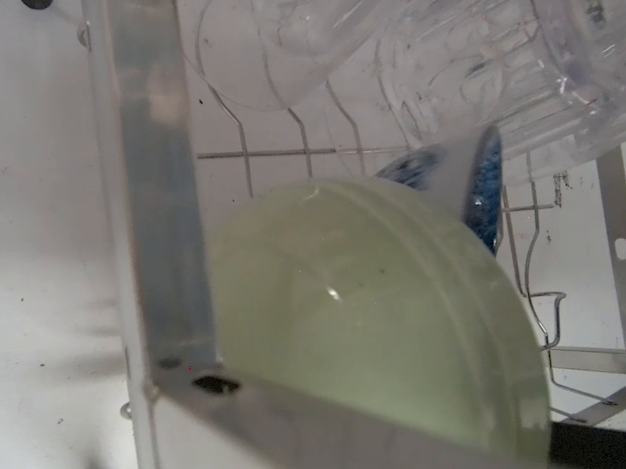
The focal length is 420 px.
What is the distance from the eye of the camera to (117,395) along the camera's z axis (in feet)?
0.61

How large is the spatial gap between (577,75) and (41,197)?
8.29 inches

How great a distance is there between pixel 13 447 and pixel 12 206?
3.97 inches

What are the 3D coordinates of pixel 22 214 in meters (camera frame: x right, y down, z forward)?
(-0.130, -0.010, 0.168)

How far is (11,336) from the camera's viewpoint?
0.16 m

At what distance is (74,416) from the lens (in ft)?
0.56

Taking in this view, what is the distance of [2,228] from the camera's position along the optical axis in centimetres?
16.2

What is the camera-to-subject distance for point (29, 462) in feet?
0.52

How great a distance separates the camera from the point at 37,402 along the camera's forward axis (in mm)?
162

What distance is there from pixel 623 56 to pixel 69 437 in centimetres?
25.4

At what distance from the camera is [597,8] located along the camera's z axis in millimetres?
179

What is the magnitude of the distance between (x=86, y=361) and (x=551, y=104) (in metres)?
0.21

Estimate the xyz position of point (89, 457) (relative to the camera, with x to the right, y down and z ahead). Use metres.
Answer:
(-0.102, 0.098, 0.173)

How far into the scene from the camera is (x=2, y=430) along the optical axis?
0.497ft

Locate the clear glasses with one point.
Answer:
[573,23]
